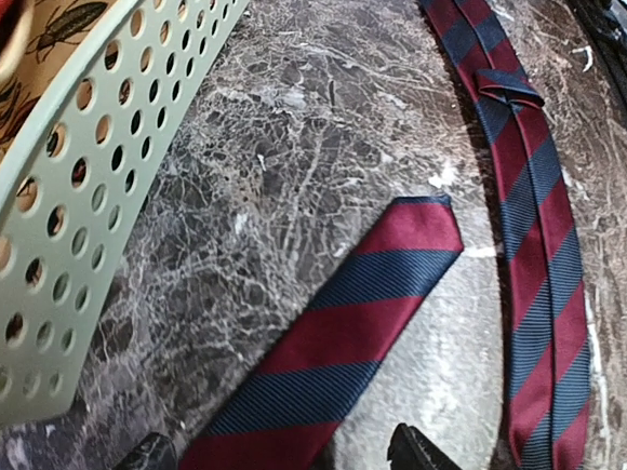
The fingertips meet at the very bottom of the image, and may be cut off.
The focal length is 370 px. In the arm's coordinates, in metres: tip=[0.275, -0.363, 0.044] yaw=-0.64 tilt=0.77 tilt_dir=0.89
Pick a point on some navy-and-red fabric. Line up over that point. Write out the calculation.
Navy-and-red fabric: pixel (261, 442)
Spot straight below the gripper: (280, 439)
Error right in the image ≈ -0.007 m
Error up in the image ≈ -0.001 m
Image right, in the arm's axes = (cos(yaw), sin(yaw)) = (cos(-0.64), sin(-0.64)) = (0.802, -0.597)
Image up, in the arm's axes = (-sin(yaw), cos(yaw)) = (0.597, 0.802)
Move = error right * image right + error up * image up = -0.007 * (0.802, -0.597) + (-0.001) * (0.597, 0.802) = (-0.006, 0.003) m
Goal = tip + move = (0.275, -0.363) + (-0.006, 0.003) = (0.269, -0.360) m
Distance to move = sqrt((-0.006)^2 + 0.003^2) = 0.007 m
Lined up before the move (within 0.02 m)? 0.007 < 0.02, so yes
